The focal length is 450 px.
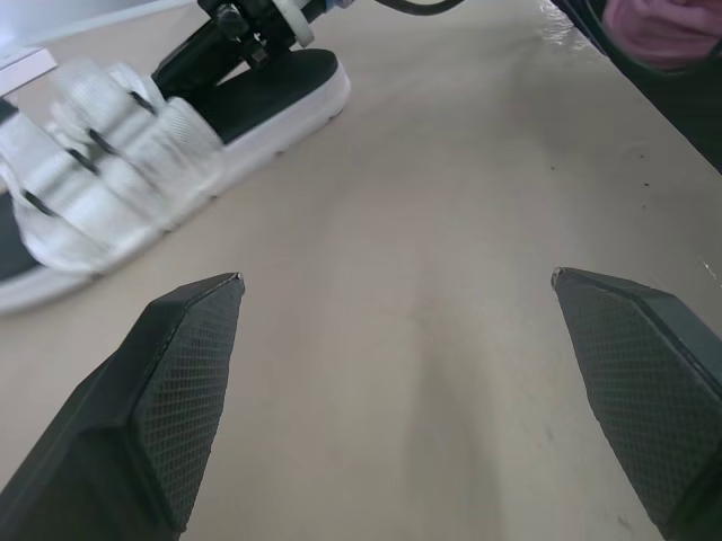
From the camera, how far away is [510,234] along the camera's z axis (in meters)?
0.182

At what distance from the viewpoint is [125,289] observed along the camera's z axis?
0.653 ft

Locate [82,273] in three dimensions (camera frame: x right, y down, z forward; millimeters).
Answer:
(-126, 2, 199)

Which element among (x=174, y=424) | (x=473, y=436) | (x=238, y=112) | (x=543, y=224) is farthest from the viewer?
(x=238, y=112)

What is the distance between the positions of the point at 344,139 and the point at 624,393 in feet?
0.698

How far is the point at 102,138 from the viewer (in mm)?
200

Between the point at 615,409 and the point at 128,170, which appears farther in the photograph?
the point at 128,170

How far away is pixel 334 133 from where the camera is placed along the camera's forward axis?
26.3cm

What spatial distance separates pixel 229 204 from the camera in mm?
232

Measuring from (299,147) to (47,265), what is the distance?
0.460 ft

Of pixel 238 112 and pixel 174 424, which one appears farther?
pixel 238 112

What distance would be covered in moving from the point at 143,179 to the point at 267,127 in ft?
0.229

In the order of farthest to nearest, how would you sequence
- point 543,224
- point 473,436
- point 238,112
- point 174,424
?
point 238,112 > point 543,224 > point 473,436 > point 174,424

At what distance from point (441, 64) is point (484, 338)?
21.7 cm

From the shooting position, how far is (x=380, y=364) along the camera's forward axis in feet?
0.500

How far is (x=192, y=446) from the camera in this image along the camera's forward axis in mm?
72

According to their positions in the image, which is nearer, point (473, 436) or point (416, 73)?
point (473, 436)

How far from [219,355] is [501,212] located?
0.471ft

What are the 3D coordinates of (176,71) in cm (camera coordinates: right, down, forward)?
(-10.7, -11.4, 25.4)

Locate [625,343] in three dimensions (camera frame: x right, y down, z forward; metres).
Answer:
(0.044, 0.012, 0.074)

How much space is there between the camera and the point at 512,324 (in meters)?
0.153

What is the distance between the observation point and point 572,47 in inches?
11.15
